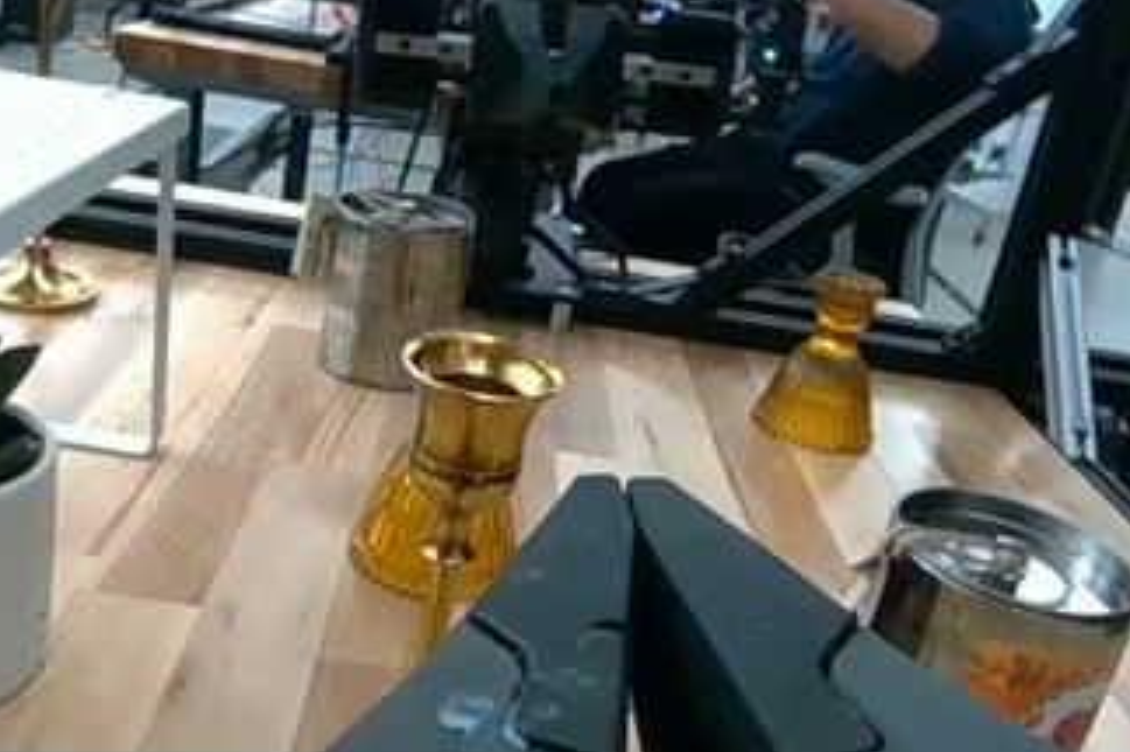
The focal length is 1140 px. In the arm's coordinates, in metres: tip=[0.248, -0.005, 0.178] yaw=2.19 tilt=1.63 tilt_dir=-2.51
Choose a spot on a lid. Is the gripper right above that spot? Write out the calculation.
Lid: at (991, 543)
Where the gripper would land: below the picture
Offset right in the picture ≈ 0.149 m
Offset up in the picture ≈ 0.221 m
Picture right, in the arm's axes = (cos(yaw), sin(yaw)) = (cos(2.19), sin(2.19)) = (-0.580, 0.814)
Picture up, in the arm's axes = (-sin(yaw), cos(yaw)) = (-0.814, -0.580)
Move = offset right × picture right + offset up × picture up = 0.149 × (-0.580, 0.814) + 0.221 × (-0.814, -0.580) = (-0.266, -0.007) m
Goal = tip + move = (0.248, -0.005) + (-0.266, -0.007) = (-0.018, -0.012) m
Distance to move = √((-0.266)² + (-0.007)²) = 0.266 m
Lined up (within 0.02 m)? 0.266 ≥ 0.02, so no
